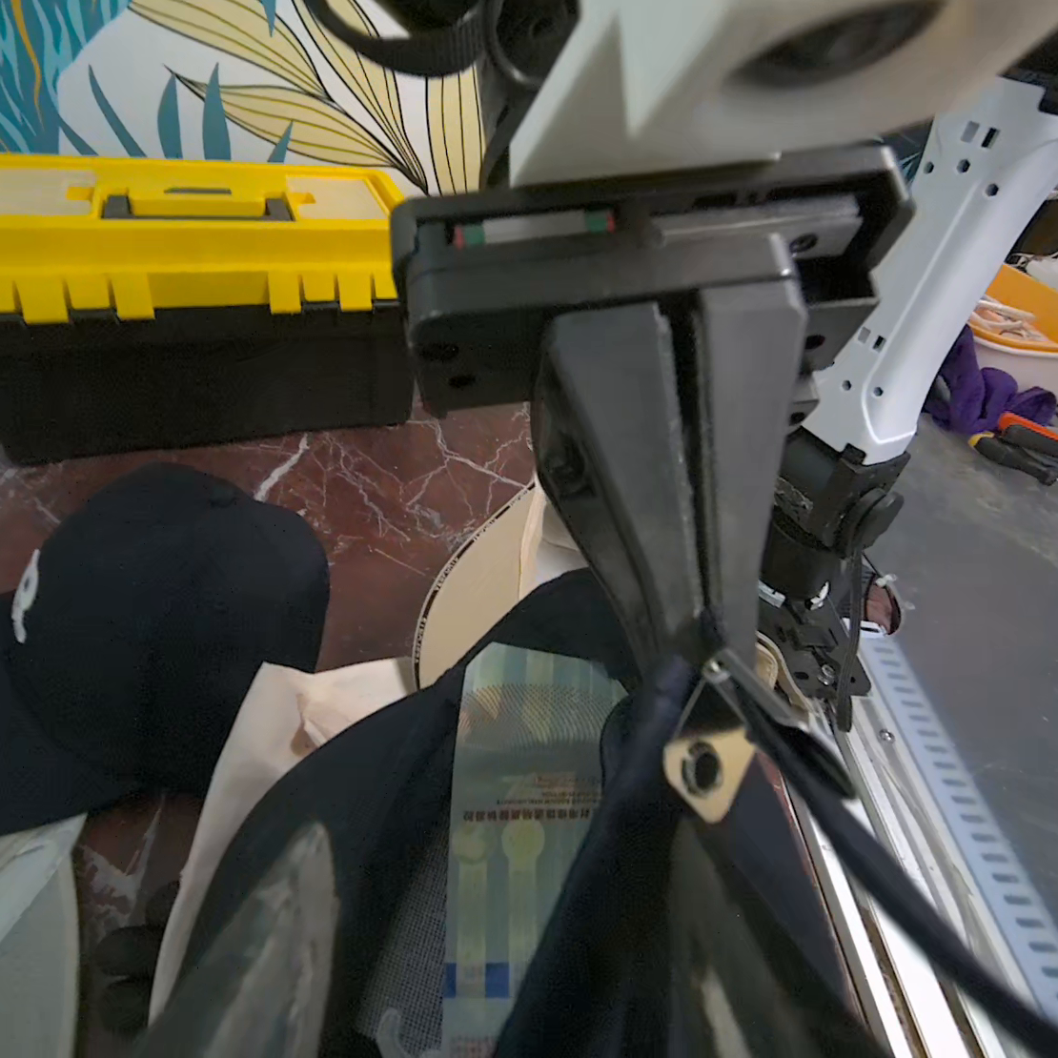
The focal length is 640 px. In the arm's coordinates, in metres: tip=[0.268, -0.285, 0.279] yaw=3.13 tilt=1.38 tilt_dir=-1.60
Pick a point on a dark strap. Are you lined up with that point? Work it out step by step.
Dark strap: at (426, 54)
Spot straight below the gripper: below the image
Offset right in the image: about -0.026 m
Offset up in the image: about 0.134 m
Image right, in the arm's axes = (cos(yaw), sin(yaw)) = (cos(3.13), sin(3.13)) = (-1.000, 0.012)
Image up, in the arm's axes = (-sin(yaw), cos(yaw)) = (-0.012, -1.000)
Move = offset right * image right + offset up * image up = -0.026 * (-1.000, 0.012) + 0.134 * (-0.012, -1.000) = (0.024, -0.134) m
Target = tip + move = (0.268, -0.285) + (0.024, -0.134) = (0.292, -0.419) m
Length of the move = sqrt(0.024^2 + (-0.134)^2) = 0.136 m
Lined up (within 0.02 m)? 0.136 >= 0.02, so no
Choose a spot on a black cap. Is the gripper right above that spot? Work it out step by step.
Black cap: at (64, 694)
Spot straight below the gripper: below the image
Offset right in the image: about -0.200 m
Offset up in the image: about 0.149 m
Image right, in the arm's axes = (cos(yaw), sin(yaw)) = (cos(3.13), sin(3.13)) = (-1.000, 0.012)
Image up, in the arm's axes = (-sin(yaw), cos(yaw)) = (-0.012, -1.000)
Move = offset right * image right + offset up * image up = -0.200 * (-1.000, 0.012) + 0.149 * (-0.012, -1.000) = (0.198, -0.151) m
Target = tip + move = (0.268, -0.285) + (0.198, -0.151) = (0.466, -0.436) m
Length of the move = sqrt(0.198^2 + (-0.151)^2) = 0.249 m
Lined up (within 0.02 m)? 0.249 >= 0.02, so no
